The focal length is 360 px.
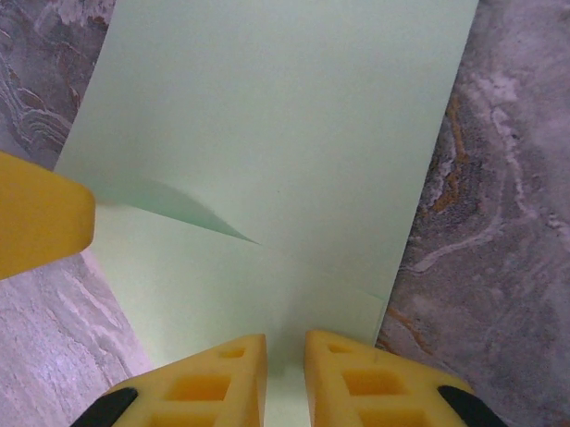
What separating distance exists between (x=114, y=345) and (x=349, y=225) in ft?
0.320

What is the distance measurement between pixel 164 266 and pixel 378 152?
7.3cm

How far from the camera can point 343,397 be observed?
0.197ft

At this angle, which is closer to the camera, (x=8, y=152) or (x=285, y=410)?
(x=285, y=410)

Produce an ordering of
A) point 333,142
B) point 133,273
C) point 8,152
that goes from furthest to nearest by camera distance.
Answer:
point 8,152
point 133,273
point 333,142

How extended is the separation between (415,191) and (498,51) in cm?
3.2

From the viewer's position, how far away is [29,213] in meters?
0.073

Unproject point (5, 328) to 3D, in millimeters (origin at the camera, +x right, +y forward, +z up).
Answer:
(-123, 157, -51)

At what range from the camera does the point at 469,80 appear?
73mm

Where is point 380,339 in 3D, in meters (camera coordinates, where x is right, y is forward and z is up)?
(0.023, 0.087, -0.030)

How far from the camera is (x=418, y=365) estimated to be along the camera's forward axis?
0.071 m

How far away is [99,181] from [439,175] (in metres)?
0.104

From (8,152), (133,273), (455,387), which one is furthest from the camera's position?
(8,152)

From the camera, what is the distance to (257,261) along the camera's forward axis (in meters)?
0.097

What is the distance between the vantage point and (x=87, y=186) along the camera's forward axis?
0.400ft

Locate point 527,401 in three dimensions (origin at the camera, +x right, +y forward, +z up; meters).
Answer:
(0.051, 0.075, -0.039)

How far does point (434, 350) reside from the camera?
8.2 cm

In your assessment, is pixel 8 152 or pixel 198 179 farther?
pixel 8 152

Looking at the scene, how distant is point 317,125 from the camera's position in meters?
0.087

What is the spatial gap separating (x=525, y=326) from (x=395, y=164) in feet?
0.141

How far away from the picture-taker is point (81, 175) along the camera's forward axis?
0.123 meters

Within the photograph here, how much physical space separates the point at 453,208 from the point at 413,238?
1.1 centimetres

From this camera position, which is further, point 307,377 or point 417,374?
point 307,377
